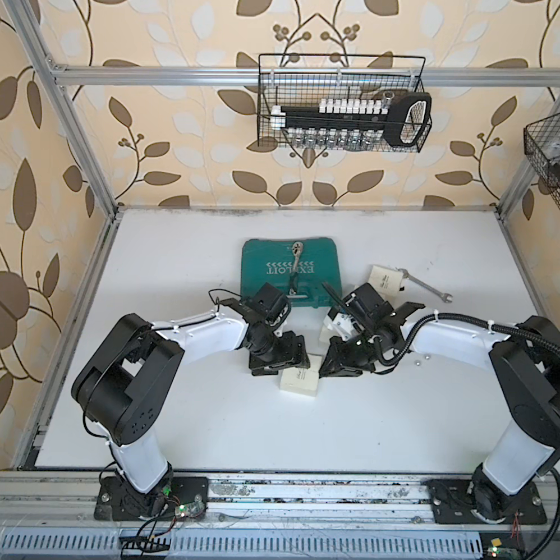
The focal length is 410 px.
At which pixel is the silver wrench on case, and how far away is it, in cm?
(297, 248), 104.7 cm
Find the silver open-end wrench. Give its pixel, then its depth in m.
(446, 297), 1.029 m
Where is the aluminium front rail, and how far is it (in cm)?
(8, 502), 75.9 cm
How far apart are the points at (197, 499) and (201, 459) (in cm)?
11.8
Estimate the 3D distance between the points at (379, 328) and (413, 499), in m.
0.339
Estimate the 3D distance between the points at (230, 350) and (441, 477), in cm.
48.2
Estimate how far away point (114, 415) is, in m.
0.464
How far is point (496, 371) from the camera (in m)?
0.493
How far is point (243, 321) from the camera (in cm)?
65.6
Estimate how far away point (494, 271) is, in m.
1.088
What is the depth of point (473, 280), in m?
1.064
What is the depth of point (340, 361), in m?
0.784
